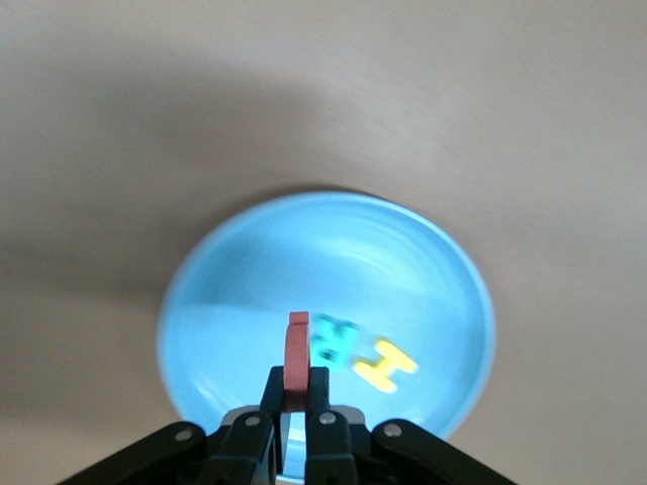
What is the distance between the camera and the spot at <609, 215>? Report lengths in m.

Around 0.241 m.

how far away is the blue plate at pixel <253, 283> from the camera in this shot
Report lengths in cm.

Maybe 23.2 cm.

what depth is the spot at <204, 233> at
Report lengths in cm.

It's 22.8 cm away.

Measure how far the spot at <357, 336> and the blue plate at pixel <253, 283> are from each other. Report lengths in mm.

Roughly 74 mm in a straight line.

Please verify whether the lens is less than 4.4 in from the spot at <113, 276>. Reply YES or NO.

NO

